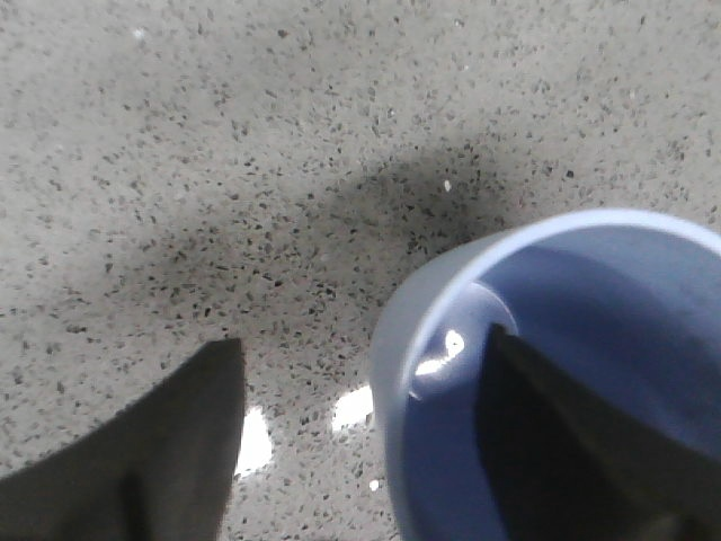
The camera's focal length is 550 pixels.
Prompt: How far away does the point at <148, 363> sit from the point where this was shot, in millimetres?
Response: Approx. 186 mm

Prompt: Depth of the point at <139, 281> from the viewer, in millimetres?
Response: Approx. 187 mm

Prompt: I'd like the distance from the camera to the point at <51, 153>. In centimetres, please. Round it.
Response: Approx. 19 cm

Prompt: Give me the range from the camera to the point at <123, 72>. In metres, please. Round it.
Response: Approx. 0.19 m

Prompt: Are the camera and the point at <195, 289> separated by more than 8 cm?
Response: Yes

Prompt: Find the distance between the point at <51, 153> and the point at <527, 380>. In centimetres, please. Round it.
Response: Approx. 17 cm

